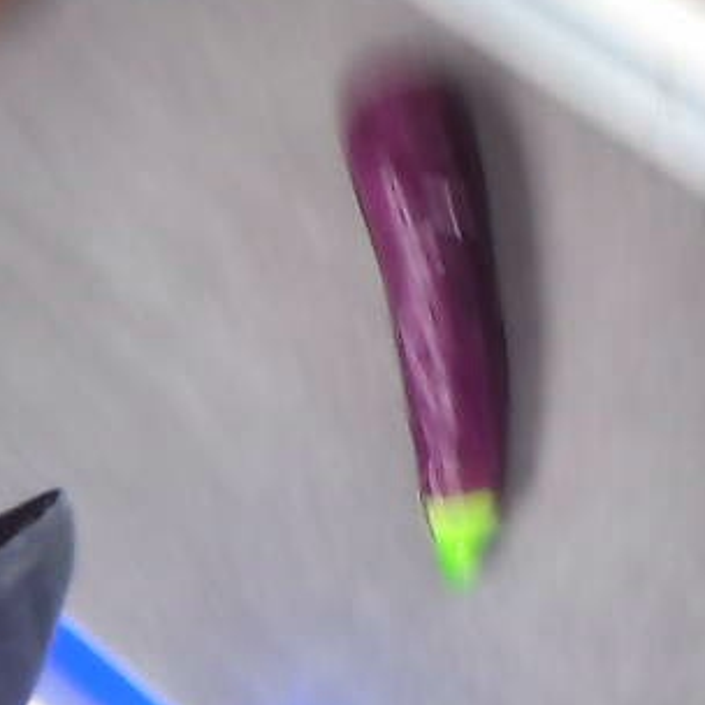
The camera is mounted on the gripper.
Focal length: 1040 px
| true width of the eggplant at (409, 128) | 3.5 cm |
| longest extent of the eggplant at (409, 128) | 16.1 cm |
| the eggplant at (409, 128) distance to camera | 33.8 cm |
